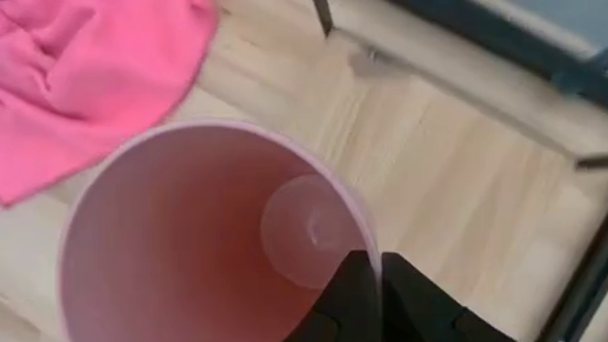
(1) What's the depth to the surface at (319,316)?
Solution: Roughly 7.1 cm.
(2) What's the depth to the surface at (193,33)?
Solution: Roughly 38.4 cm.
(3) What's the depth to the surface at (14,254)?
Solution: Roughly 41.5 cm.
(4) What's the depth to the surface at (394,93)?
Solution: Roughly 31.8 cm.
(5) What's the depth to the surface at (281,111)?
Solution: Roughly 37.7 cm.
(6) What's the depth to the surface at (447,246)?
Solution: Roughly 30.6 cm.
